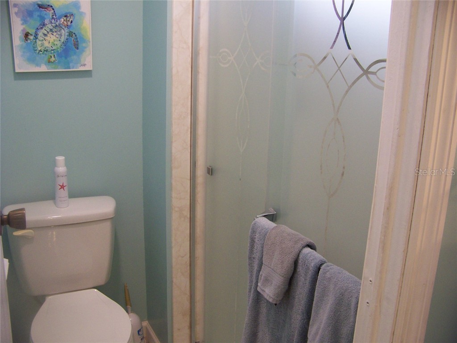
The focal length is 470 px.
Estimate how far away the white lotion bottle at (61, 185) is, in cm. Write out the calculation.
Endpoints: (61, 156), (61, 208)
Real span ≈ 20.6 cm
Apparent span = 208 - 156 = 52 px
Depth = focal length × real span / apparent span = 470 × 20.6 / 52 = 186.2 cm
